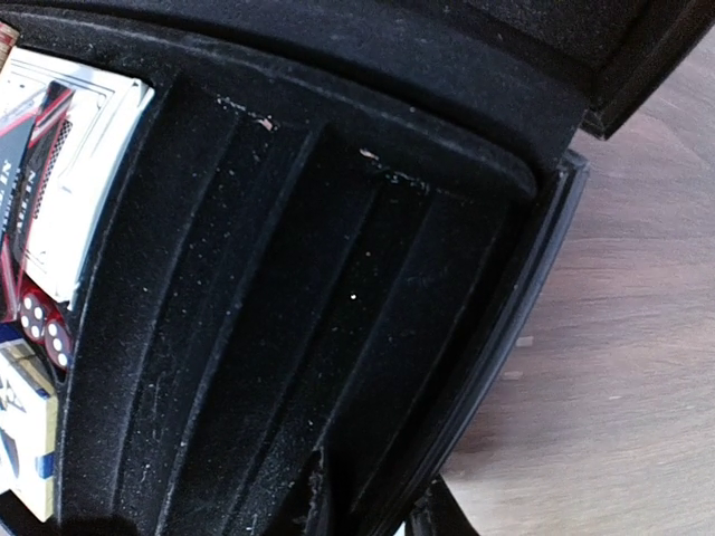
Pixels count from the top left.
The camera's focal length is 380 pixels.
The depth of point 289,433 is 9 cm.
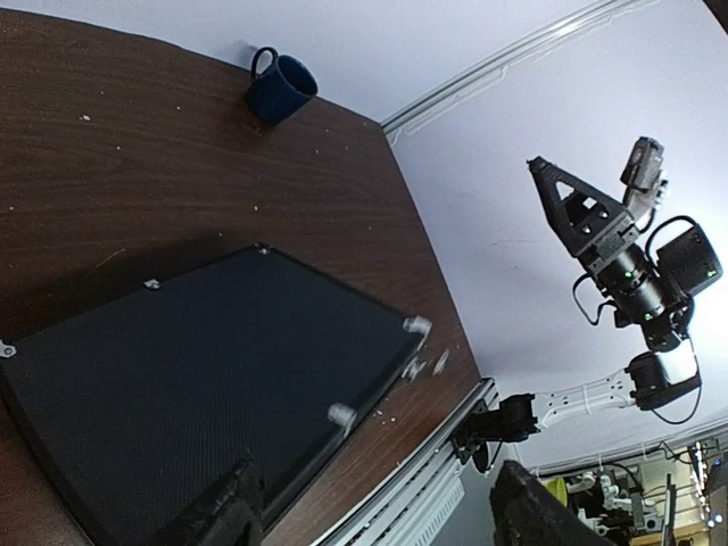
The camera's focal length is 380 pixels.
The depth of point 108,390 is 18 cm.
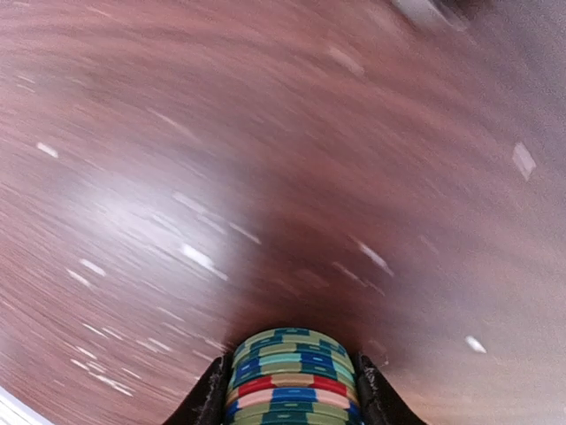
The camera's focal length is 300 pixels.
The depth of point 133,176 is 8 cm.
